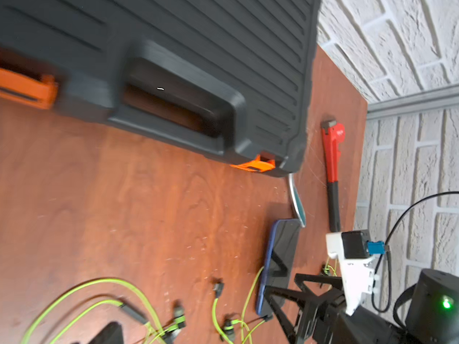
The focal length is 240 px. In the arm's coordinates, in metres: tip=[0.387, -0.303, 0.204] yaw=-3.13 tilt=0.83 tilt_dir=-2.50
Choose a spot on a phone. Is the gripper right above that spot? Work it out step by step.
Phone: at (286, 228)
Where the gripper would land: (100, 241)
Error right in the image ≈ 0.269 m
Error up in the image ≈ -0.017 m, ignoring height (the point only appears above the landing spot because of the viewpoint)
Image right, in the arm's axes = (cos(yaw), sin(yaw)) = (cos(-3.13), sin(-3.13)) = (-1.000, -0.012)
Image up, in the arm's axes = (-sin(yaw), cos(yaw)) = (0.012, -1.000)
Move = error right × image right + error up × image up = 0.269 × (-1.000, -0.012) + (-0.017) × (0.012, -1.000) = (-0.269, 0.014) m
Target = tip + move = (0.387, -0.303) + (-0.269, 0.014) = (0.118, -0.289) m
Distance to move = √((-0.269)² + 0.014²) = 0.269 m
Lined up (within 0.02 m)? 0.269 ≥ 0.02, so no
